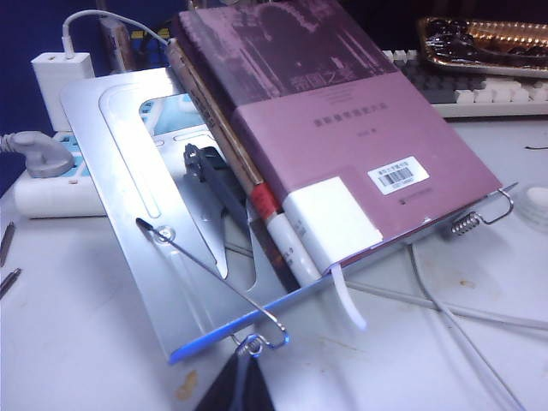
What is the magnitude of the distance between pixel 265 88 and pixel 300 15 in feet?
0.344

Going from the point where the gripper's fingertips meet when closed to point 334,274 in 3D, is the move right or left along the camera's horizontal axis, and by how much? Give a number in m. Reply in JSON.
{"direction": "right", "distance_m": 0.037}

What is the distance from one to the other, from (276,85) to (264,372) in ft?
0.613

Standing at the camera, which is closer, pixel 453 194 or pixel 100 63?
pixel 453 194

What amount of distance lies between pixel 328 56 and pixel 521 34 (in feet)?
1.422

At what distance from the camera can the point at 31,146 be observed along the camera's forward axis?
310 millimetres

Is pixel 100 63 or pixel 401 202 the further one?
pixel 100 63

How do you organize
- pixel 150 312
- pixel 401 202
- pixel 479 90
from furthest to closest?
pixel 479 90 → pixel 401 202 → pixel 150 312

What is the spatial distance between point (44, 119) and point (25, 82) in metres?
0.042

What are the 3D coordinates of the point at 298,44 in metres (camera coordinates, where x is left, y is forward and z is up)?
(-0.013, 0.302, 0.125)

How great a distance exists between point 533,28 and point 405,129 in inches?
17.69

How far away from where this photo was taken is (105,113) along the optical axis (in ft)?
0.850

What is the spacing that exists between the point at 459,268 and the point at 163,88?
0.262m

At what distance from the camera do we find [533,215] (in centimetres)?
34.2

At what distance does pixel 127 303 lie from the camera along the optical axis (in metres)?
0.273

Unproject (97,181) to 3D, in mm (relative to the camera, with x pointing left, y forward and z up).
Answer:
(108, 228, 15)

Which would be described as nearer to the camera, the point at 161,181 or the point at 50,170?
the point at 161,181

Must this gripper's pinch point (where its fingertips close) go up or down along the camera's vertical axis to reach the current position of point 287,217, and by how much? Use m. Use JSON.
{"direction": "up", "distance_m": 0.031}

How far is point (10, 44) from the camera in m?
0.350

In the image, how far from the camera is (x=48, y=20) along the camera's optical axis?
40.1 cm

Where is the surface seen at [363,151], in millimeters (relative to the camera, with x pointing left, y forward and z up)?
(-54, 253, 36)

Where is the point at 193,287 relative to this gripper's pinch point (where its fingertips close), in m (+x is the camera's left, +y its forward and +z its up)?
(0.038, 0.113, -0.005)

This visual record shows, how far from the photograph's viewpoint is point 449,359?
243 mm

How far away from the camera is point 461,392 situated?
22.7 centimetres

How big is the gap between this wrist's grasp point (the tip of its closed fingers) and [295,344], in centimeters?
16.4

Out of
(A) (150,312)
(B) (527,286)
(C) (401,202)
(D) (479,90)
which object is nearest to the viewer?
(A) (150,312)

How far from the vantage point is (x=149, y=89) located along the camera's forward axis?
28.2cm
